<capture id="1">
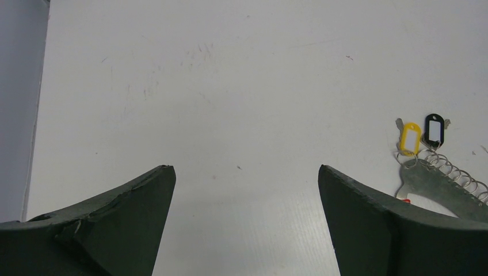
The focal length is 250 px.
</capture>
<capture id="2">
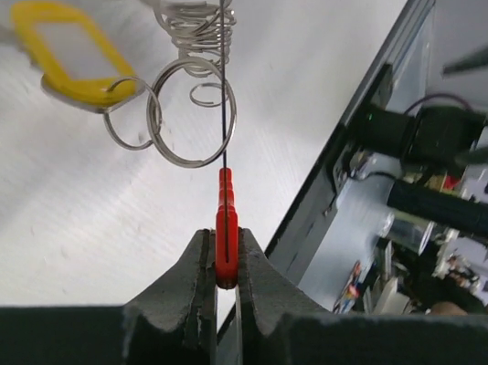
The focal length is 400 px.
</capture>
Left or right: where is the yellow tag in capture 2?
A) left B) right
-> A)
